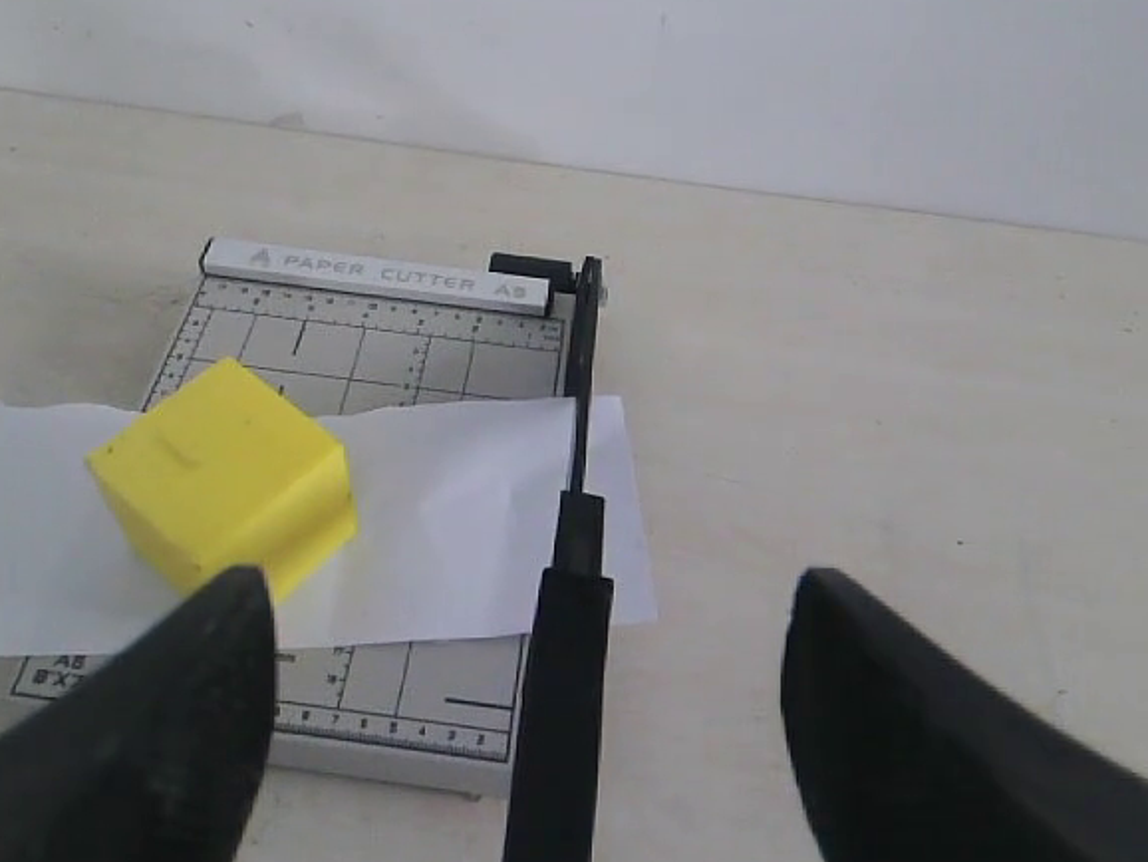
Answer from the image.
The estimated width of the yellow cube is 0.08 meters.
